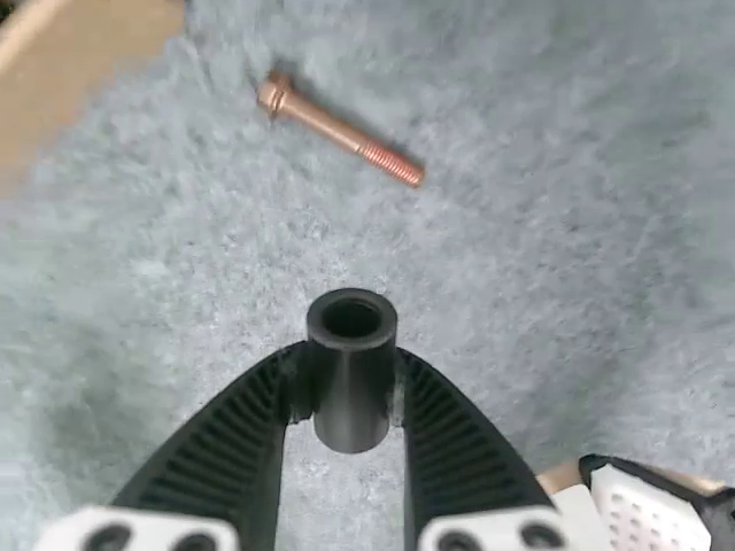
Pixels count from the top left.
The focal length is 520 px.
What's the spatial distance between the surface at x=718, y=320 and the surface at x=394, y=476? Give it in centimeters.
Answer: 17.2 centimeters
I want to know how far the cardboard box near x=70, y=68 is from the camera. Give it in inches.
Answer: 7.5 inches
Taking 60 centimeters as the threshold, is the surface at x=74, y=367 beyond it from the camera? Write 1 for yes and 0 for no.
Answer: 0
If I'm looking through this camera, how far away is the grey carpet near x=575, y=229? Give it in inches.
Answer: 8.9 inches
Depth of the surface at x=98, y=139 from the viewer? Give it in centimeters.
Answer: 23.6 centimeters
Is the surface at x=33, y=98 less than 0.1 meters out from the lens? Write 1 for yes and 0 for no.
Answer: 0
